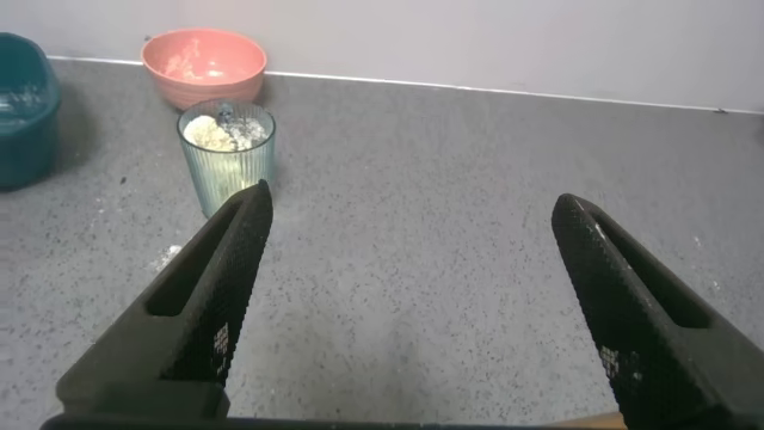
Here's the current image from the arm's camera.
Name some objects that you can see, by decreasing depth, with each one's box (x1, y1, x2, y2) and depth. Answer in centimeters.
pink bowl: [141, 29, 266, 110], 53.4 cm
ribbed glass cup: [178, 99, 276, 217], 34.5 cm

